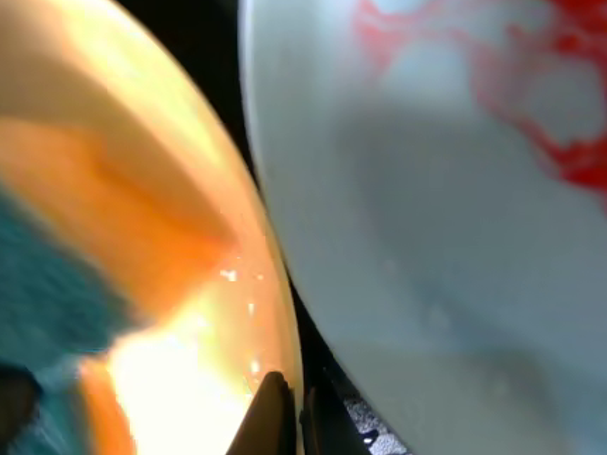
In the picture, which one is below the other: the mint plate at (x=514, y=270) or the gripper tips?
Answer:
The gripper tips
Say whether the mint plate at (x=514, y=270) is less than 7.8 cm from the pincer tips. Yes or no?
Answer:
Yes
